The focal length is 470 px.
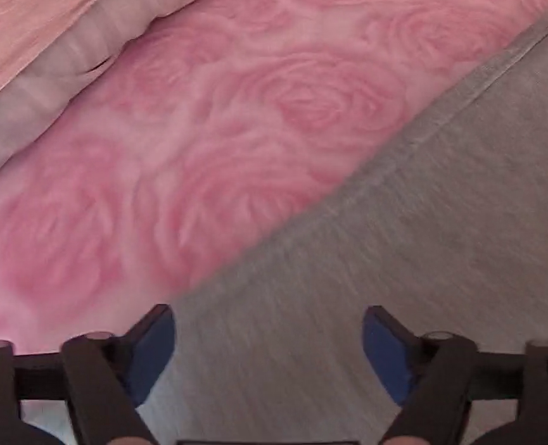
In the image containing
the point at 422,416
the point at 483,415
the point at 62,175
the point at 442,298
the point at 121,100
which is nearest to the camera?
the point at 422,416

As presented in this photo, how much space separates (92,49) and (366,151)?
0.22 meters

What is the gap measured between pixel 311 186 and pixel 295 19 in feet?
0.52

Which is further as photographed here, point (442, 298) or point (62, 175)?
point (62, 175)

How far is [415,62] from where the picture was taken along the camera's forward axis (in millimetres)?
288

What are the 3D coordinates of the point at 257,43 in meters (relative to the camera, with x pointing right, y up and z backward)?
(-0.011, 0.125, -0.317)

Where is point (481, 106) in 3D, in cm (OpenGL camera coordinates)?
(12.5, 6.9, -26.0)

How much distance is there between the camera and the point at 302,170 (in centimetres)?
24.8

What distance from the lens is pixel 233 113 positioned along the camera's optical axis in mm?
279

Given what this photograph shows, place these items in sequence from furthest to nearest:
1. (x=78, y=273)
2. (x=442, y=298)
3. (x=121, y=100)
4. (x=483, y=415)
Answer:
(x=121, y=100) → (x=78, y=273) → (x=442, y=298) → (x=483, y=415)

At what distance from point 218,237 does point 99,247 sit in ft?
0.21

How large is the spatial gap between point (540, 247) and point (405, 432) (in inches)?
6.90

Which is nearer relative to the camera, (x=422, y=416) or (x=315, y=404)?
(x=422, y=416)

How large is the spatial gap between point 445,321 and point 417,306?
14 mm

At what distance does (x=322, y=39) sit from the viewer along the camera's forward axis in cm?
31.1

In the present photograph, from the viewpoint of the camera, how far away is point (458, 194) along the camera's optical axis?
227mm

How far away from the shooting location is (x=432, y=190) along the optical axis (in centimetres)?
23.0

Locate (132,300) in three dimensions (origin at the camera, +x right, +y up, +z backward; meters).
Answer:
(-0.067, -0.037, -0.215)

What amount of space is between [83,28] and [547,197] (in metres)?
0.33

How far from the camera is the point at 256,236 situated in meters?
0.23

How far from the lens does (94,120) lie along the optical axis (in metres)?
0.29

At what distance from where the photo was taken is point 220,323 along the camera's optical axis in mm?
203

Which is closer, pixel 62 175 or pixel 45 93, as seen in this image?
pixel 62 175
